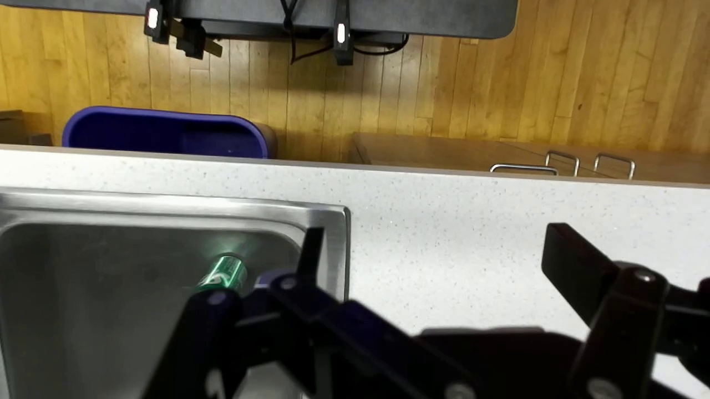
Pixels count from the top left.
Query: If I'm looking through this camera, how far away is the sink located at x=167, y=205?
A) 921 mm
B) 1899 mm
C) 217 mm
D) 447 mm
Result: D
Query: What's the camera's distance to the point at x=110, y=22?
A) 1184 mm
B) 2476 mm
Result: A
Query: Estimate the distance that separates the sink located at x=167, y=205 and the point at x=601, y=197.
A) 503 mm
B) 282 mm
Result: A
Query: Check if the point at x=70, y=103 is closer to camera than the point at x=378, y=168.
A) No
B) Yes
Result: A
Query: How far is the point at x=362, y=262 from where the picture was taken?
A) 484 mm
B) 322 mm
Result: A
